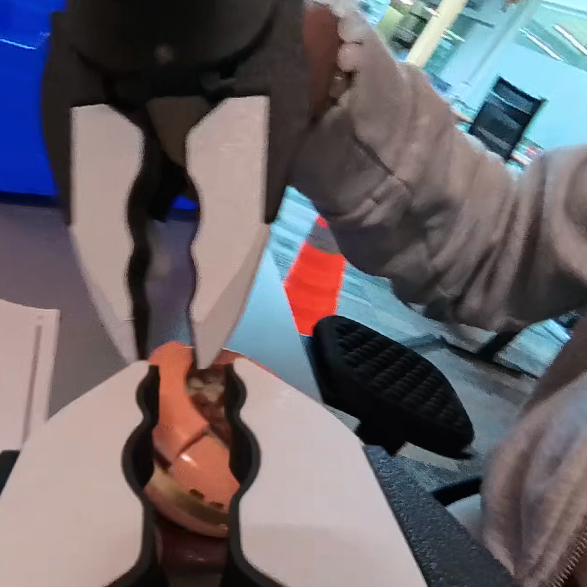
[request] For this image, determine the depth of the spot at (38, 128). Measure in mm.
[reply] 317 mm
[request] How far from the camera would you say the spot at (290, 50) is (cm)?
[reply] 18 cm
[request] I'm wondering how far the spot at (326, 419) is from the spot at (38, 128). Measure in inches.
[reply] 12 in
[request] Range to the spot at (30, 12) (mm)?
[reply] 457 mm
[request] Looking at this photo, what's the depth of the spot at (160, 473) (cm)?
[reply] 14 cm
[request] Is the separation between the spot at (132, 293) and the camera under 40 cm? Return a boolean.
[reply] true
